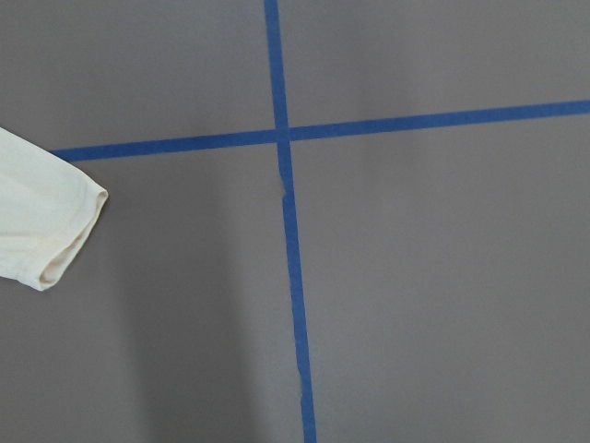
1. Find the distance between the spot at pixel (278, 303) and the spot at pixel (270, 212). (in meters)
0.071
2. What distance separates the spot at pixel (278, 303) from the camera in meters?
0.335
3. How far into the scene is the spot at pixel (457, 125), counting from the camera in meters?
0.327
4. Estimate depth: the spot at pixel (270, 212). (in meters)
0.331
5. How far away from the viewer does the spot at pixel (510, 310) sit in meters?
0.335
6. What distance is there between the spot at pixel (457, 125) and the spot at pixel (460, 152) in meters?
0.021
